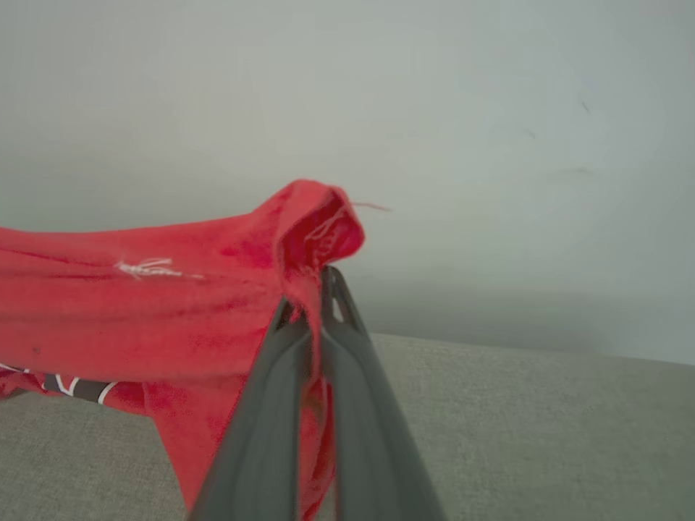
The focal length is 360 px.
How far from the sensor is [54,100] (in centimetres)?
23.7

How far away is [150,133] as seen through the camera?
0.257m

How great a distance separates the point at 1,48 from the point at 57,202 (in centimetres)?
13.7

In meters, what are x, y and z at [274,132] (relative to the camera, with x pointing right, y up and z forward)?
(-0.055, 0.096, 0.258)

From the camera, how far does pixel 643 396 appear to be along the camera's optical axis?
258 mm

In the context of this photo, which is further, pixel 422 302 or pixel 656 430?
pixel 422 302

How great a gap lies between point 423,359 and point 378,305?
0.149 metres

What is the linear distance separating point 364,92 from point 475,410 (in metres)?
0.220

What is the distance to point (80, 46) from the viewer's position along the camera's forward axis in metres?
0.212

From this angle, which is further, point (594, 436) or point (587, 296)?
point (587, 296)

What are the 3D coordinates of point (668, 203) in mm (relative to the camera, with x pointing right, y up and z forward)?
(260, 46, 301)

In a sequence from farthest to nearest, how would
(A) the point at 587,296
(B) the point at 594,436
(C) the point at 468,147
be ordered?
(A) the point at 587,296, (C) the point at 468,147, (B) the point at 594,436

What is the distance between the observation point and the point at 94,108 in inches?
9.52

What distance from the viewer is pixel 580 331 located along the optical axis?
1.420 feet

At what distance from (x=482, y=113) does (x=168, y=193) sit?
0.258m

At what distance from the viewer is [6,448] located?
173 millimetres

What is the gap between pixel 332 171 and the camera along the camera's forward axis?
0.923ft

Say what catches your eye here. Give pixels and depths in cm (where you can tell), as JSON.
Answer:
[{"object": "garment", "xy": [69, 305]}, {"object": "pale wall", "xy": [504, 144], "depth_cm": 26.6}]
